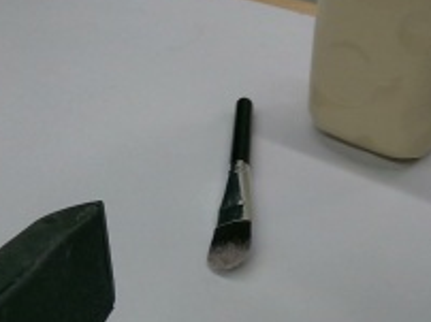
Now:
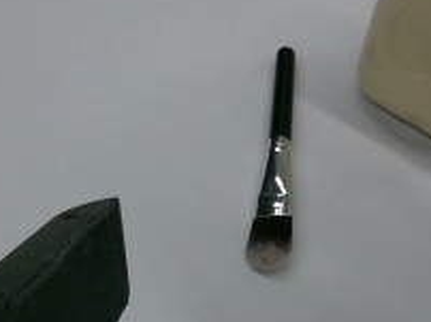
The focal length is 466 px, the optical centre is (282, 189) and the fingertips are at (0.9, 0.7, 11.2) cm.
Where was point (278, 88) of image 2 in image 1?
[237, 127]
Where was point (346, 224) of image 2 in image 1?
[306, 230]
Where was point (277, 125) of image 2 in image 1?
[237, 153]
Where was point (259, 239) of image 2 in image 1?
[218, 243]
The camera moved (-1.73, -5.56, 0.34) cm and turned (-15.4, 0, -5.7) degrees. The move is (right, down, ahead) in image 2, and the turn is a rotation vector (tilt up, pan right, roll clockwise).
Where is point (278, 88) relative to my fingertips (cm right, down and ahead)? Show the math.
In image 1: (237, 127)
Lens distortion: small
With the camera's turn undone = (237, 127) rotated by (15.4, 0, 5.7) degrees = (247, -13)
Parallax in y = -13 - 88 = -101 px
Pixels from centre = -13 - 189 = -202 px
Depth = (focal length * move down - pixels from centre * move ahead) / parallax = (466 * (-5.56) - (-202) * 0.34) / (-101) = (-2590.96 - (-68.68)) / (-101) = -2522.28 / (-101) = 25.0 cm
Right of the camera = (x - centre x) * depth / focal length = (278 - 282) * 25.0 / 466 = -0.2 cm
Down from the camera = (y - centre y) * depth / focal length = (88 - 189) * 25.0 / 466 = -5.4 cm
Offset = (right, down, depth) - fingertips = (-0.2, -5.4, 25.0) - (0.9, 0.7, 11.2) = (-1.1, -6.1, 13.8) cm
Between the fingers? no
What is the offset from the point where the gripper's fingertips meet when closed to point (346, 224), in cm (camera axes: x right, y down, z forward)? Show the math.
In image 1: (306, 230)
Lens distortion: small
With the camera's turn undone = (306, 230) rotated by (15.4, 0, 5.7) degrees = (308, 106)
Parallax in y = 106 - 224 = -118 px
Pixels from centre = 106 - 189 = -83 px
Depth = (focal length * move down - pixels from centre * move ahead) / parallax = (466 * (-5.56) - (-83) * 0.34) / (-118) = (-2590.96 - (-28.22)) / (-118) = -2562.74 / (-118) = 21.7 cm
Right of the camera = (x - centre x) * depth / focal length = (346 - 282) * 21.7 / 466 = 3.0 cm
Down from the camera = (y - centre y) * depth / focal length = (224 - 189) * 21.7 / 466 = 1.6 cm
Offset = (right, down, depth) - fingertips = (3.0, 1.6, 21.7) - (0.9, 0.7, 11.2) = (2.1, 0.9, 10.5) cm
Between the fingers? no
